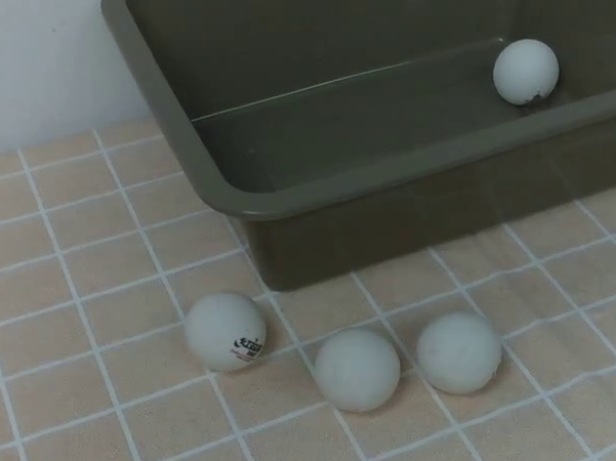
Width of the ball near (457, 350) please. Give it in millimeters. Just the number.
38
